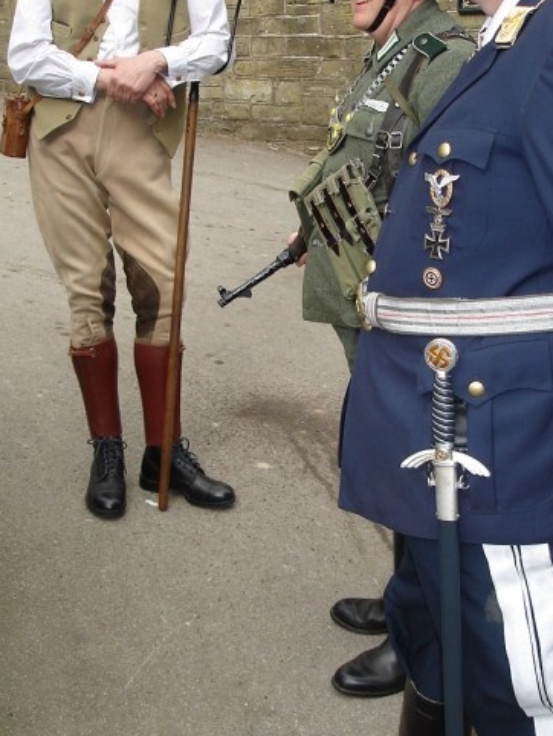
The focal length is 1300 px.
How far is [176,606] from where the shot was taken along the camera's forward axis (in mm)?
3787

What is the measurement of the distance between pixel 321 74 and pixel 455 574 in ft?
30.7

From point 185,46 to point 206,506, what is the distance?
1.54m

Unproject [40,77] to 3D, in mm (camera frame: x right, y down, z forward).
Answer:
(-763, -941, 4186)

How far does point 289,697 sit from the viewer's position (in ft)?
11.1

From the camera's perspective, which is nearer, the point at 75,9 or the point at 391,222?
the point at 391,222

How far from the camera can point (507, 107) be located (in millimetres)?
2084

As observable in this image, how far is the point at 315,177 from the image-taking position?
3435 mm

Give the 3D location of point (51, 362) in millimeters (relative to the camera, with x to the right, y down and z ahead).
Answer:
(-1003, -25, 5803)

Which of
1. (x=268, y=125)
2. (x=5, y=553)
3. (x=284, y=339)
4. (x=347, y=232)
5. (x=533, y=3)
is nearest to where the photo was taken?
(x=533, y=3)

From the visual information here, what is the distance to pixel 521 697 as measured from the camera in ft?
7.21

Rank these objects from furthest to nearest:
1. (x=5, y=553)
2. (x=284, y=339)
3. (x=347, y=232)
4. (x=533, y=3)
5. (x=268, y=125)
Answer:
(x=268, y=125)
(x=284, y=339)
(x=5, y=553)
(x=347, y=232)
(x=533, y=3)

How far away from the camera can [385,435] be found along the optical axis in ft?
7.65

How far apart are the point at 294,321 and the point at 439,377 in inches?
179

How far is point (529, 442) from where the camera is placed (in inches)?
84.2

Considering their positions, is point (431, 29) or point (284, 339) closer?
point (431, 29)

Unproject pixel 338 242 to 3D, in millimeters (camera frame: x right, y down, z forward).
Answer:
(154, -314, 3218)

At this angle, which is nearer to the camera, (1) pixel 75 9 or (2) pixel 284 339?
(1) pixel 75 9

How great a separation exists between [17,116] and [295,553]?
1736 mm

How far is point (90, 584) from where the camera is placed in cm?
390

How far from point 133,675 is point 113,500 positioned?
98 centimetres

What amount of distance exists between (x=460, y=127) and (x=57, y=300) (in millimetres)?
4829

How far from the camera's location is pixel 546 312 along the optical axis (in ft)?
6.94
